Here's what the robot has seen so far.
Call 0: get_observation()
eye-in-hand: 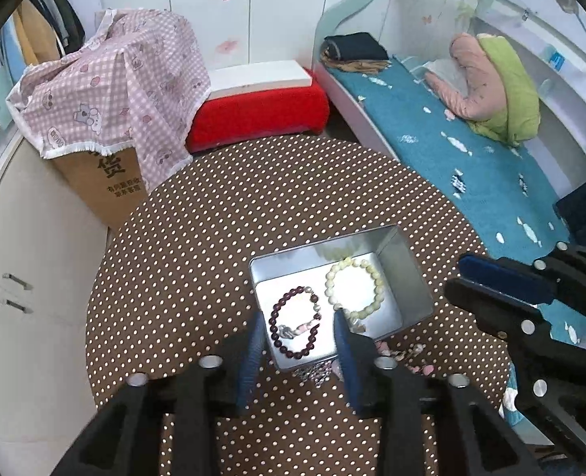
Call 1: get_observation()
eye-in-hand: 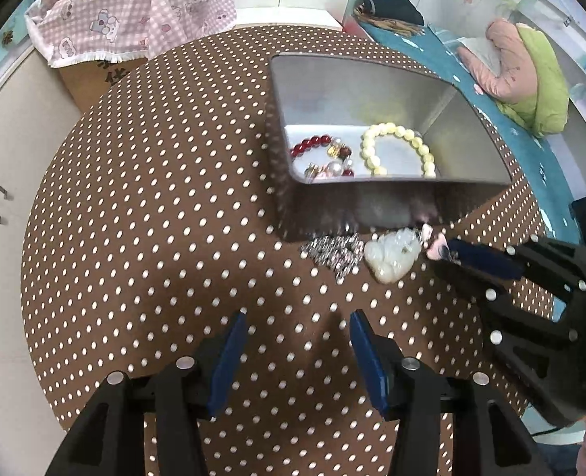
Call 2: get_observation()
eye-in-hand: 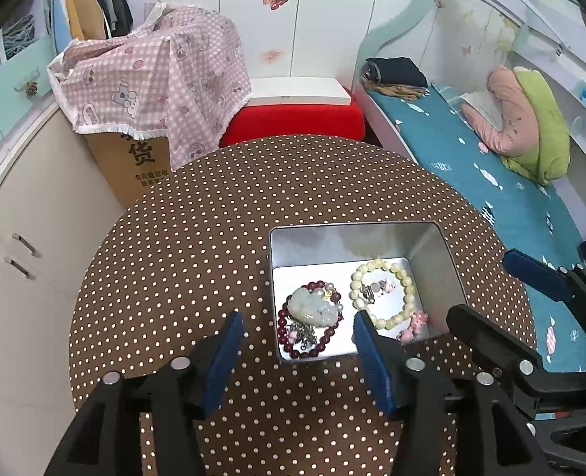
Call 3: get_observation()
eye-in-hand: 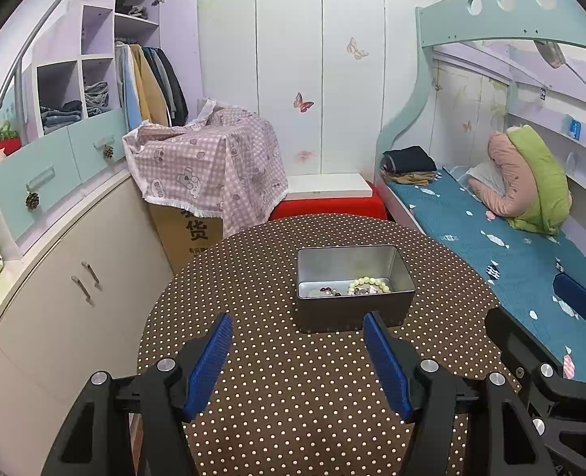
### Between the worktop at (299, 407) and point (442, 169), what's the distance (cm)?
Around 195.6 cm

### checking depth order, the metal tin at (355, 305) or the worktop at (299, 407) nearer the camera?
The worktop

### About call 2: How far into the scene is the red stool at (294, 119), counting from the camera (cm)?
Around 113.9 cm

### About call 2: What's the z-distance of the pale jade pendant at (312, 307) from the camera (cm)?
Around 20.6 cm

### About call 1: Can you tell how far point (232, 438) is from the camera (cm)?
Around 10.7 cm

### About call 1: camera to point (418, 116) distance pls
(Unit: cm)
Around 17.9 cm

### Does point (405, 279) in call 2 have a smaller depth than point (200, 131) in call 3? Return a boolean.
True

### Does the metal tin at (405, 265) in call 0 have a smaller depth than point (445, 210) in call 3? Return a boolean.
True

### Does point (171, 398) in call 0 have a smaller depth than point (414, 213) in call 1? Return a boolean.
True

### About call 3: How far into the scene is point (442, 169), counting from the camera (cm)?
Around 163.3 cm

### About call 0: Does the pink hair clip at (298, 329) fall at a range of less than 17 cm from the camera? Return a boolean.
False

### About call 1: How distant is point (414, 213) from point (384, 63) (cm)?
Around 10.4 cm

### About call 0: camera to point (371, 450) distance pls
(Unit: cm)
Around 17.9 cm

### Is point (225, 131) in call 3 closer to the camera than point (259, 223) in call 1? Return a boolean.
False

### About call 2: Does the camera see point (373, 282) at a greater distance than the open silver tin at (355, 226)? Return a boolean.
True

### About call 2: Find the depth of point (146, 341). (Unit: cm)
Around 18.9 cm

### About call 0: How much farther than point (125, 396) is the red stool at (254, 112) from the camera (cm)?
Around 106.7 cm

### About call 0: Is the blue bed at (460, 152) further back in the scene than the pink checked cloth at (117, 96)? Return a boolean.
True

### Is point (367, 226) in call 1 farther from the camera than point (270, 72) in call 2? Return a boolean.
False

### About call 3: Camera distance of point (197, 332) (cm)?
Around 31.2 cm

